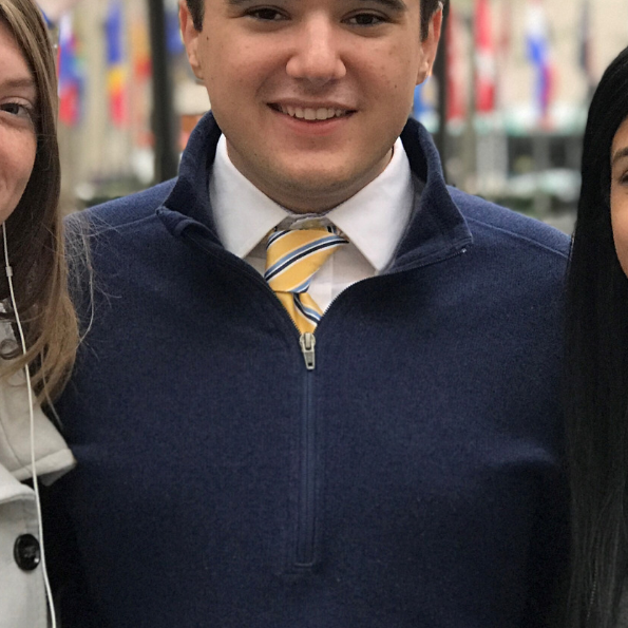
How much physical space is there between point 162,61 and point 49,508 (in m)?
7.11

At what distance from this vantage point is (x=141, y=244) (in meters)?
3.45

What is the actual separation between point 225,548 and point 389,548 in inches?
13.0

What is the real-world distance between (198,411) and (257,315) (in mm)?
234

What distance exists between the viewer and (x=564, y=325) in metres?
3.32

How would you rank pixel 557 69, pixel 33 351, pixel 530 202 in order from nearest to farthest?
pixel 33 351 < pixel 530 202 < pixel 557 69

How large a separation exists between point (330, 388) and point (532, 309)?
52 centimetres

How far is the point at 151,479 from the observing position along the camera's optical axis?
318cm

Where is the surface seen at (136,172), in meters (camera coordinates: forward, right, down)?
(38.54, -4.43, -3.53)

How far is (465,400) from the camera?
3231mm

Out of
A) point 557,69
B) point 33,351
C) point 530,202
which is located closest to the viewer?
point 33,351

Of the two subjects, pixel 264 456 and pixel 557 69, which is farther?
pixel 557 69

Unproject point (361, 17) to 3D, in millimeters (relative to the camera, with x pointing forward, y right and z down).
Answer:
(3243, 100, -626)

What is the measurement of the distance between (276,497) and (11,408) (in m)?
0.55

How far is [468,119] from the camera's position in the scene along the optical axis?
26813mm

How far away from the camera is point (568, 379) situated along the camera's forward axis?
10.7 feet

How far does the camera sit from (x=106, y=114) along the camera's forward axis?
41.8 m

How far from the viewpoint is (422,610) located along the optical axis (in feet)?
10.3

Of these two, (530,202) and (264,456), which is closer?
(264,456)

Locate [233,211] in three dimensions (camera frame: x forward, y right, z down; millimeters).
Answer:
(3409, -177, -226)

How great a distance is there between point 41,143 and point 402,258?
2.61ft

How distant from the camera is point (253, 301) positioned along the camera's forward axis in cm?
325
